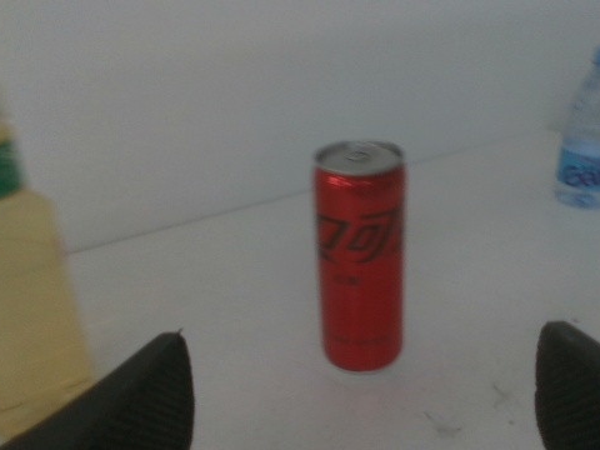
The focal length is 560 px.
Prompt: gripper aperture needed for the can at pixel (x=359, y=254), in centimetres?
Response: 5 centimetres

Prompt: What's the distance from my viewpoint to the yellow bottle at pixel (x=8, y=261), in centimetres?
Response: 29 centimetres

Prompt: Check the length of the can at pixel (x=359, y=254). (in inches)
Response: 6 inches

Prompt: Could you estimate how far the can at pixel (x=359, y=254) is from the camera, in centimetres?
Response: 32 centimetres

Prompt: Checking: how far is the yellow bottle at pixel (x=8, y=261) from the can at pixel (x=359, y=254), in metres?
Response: 0.18 metres

